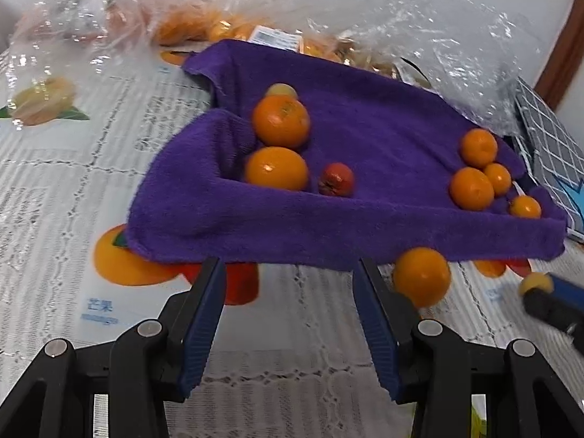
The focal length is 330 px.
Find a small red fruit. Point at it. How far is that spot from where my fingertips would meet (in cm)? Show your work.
Where the fingertips would meet: at (290, 266), depth ≈ 13.1 cm
Small red fruit: at (336, 180), depth ≈ 20.3 cm
Forward = object depth - fingertip depth = 20.3 - 13.1 = 7.2 cm
Right of the fingertips ≈ 2.8 cm
Down from the fingertips ≈ -3.5 cm
Total distance = sqrt(forward^2 + right^2 + down^2) = sqrt(7.2^2 + 2.8^2 + (-3.5)^2) = 8.5 cm
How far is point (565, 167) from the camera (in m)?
0.392
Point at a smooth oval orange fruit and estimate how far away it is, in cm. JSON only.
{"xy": [472, 192], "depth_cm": 24.2}
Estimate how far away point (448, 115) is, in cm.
36.3
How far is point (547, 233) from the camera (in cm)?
23.1
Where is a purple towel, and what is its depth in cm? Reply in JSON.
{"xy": [395, 132], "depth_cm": 32.3}
